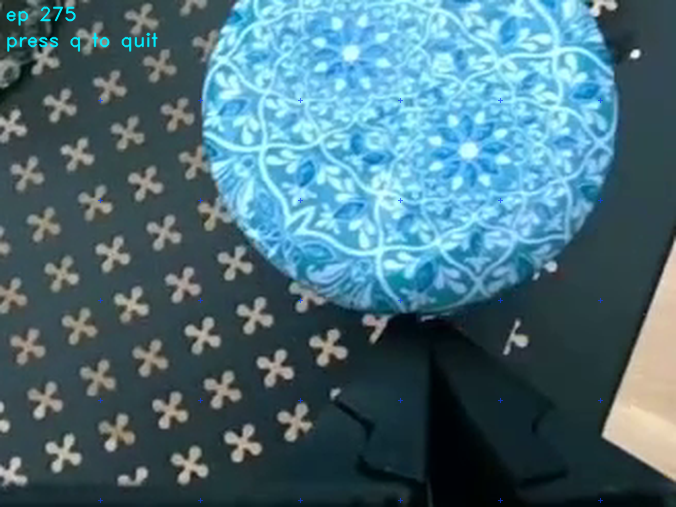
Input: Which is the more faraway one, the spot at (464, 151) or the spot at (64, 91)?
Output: The spot at (64, 91).
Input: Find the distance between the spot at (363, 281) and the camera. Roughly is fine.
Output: 10 centimeters.
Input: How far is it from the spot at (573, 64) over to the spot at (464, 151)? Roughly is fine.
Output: 2 centimeters.
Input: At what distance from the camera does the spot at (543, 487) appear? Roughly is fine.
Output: 6 centimeters.
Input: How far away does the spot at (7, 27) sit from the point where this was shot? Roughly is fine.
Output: 13 centimeters.
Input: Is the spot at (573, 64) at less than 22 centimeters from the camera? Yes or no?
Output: Yes.
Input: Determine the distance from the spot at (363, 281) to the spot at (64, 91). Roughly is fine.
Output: 9 centimeters.
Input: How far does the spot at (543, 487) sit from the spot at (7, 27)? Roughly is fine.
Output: 13 centimeters.
